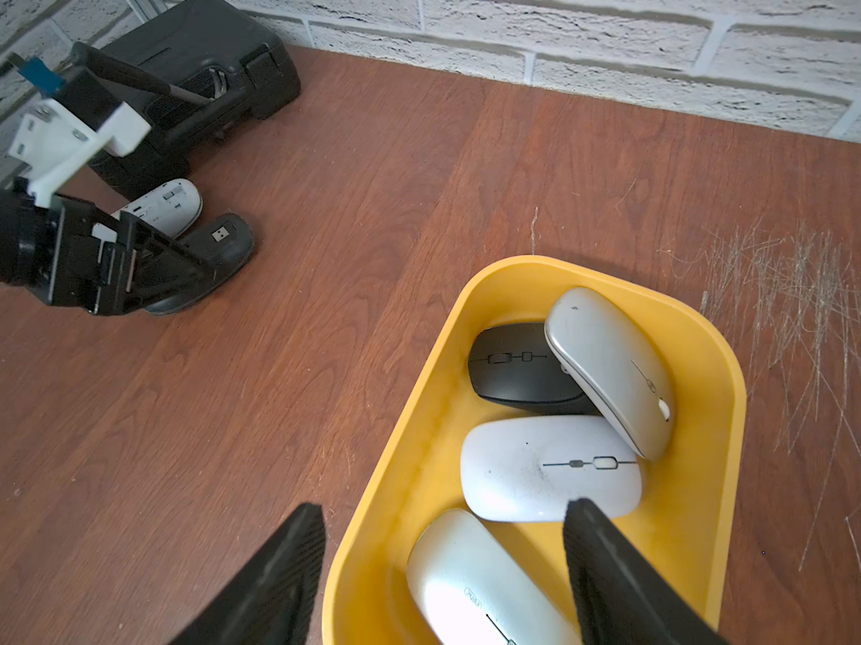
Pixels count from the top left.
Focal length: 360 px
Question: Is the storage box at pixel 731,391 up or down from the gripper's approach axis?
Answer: down

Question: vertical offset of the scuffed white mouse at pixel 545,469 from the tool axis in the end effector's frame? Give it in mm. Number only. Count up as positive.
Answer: -89

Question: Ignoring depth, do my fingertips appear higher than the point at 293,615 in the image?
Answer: yes

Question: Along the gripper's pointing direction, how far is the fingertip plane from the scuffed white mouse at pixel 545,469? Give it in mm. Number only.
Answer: 97

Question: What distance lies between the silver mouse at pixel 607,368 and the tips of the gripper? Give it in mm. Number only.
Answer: 150

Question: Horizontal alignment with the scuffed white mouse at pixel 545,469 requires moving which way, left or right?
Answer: right

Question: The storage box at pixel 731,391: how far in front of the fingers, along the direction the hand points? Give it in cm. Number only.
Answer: 9.4

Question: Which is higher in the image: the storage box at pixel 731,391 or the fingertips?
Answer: the storage box at pixel 731,391

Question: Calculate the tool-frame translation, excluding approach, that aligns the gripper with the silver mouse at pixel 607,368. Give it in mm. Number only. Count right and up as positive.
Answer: (92, -32)

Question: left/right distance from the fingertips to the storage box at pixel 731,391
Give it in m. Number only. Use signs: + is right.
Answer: 0.150

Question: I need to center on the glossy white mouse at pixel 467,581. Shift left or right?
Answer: right

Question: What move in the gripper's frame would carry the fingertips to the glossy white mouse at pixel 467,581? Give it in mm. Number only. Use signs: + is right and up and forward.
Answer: (11, -127, 57)

